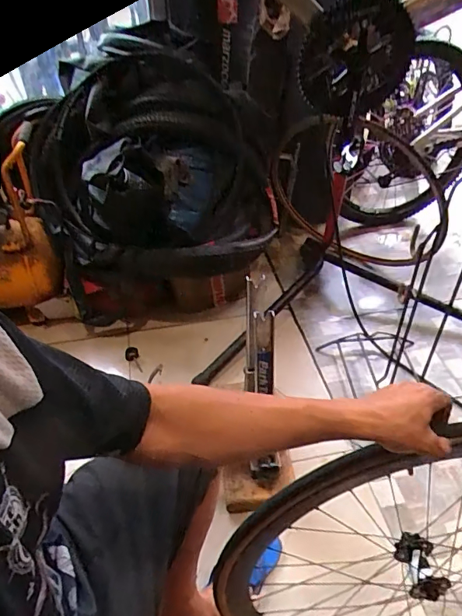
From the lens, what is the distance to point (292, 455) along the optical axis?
3.893 ft

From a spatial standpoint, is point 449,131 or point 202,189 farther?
point 449,131

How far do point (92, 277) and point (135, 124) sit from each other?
0.486 metres

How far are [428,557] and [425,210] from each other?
4.899ft

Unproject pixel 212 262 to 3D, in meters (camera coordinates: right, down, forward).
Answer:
(-0.058, -0.143, 1.433)

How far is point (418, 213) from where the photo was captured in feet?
6.274

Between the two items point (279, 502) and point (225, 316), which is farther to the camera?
point (225, 316)

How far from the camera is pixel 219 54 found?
4.745 ft

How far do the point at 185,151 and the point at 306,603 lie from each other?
1.185m

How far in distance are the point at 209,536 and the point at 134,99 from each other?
1.202 m

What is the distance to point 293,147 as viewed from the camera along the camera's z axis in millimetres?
1615

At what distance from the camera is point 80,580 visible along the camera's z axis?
0.501 metres

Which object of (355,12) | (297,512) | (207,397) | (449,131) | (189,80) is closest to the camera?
(207,397)

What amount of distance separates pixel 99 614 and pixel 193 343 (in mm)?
1068

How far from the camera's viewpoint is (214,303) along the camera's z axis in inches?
64.07

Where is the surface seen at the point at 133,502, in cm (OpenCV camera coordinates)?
(-13.1, 26.2, 61.3)

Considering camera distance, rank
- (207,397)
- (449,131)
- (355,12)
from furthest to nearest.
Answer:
1. (449,131)
2. (355,12)
3. (207,397)

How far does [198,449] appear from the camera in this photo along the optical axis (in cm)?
45.7

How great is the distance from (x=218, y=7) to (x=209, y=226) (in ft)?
2.098

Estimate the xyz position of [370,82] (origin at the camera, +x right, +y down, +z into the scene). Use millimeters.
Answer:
(288, -465, 940)

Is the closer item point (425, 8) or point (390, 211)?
point (425, 8)

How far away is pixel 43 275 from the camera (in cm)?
149.0

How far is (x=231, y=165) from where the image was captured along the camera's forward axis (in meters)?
1.464
